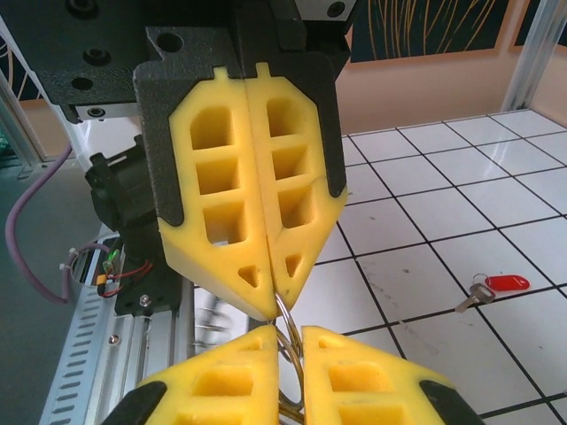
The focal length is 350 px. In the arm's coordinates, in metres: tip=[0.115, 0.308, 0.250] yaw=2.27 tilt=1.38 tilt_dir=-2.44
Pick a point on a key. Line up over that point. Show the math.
Key: pixel (494, 285)
Going straight down, the gripper lands at: (290, 345)
Error right in the picture: about 0.226 m
Error up in the picture: about 0.210 m
Picture right, in the arm's axes = (cos(yaw), sin(yaw)) = (cos(2.27), sin(2.27)) = (-0.644, 0.765)
Picture up, in the arm's axes = (-sin(yaw), cos(yaw)) = (-0.765, -0.644)
Move = error right * picture right + error up * picture up = 0.226 * (-0.644, 0.765) + 0.210 * (-0.765, -0.644) = (-0.306, 0.038) m
New position = tip + move = (0.115, 0.308) + (-0.306, 0.038) = (-0.191, 0.346) m
Distance to move = sqrt((-0.306)^2 + 0.038^2) = 0.308 m
Already lined up (within 0.02 m)? 0.308 >= 0.02, so no
